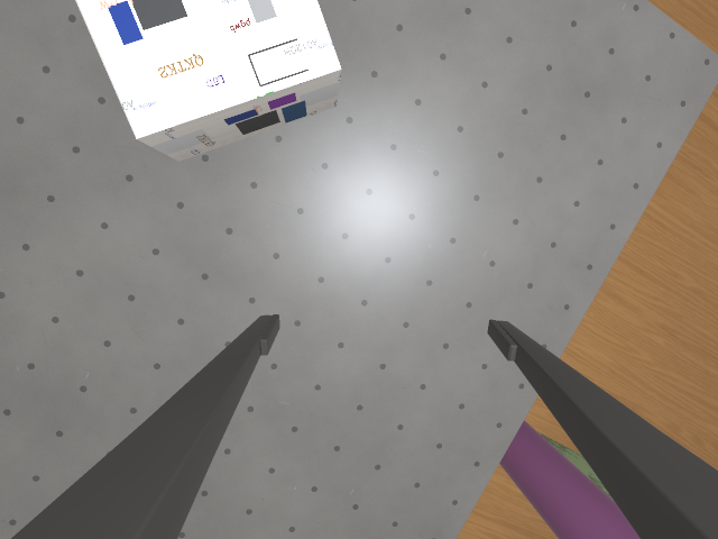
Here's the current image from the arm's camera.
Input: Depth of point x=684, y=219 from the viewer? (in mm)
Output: About 1225 mm from the camera.
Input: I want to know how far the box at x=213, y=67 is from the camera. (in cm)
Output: Estimated at 14.6 cm.
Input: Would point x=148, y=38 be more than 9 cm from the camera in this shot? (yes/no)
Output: yes
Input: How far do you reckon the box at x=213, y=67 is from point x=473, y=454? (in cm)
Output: About 25.7 cm apart.
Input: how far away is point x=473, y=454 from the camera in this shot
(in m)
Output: About 0.228 m.
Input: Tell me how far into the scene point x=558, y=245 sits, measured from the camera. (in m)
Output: About 0.220 m.
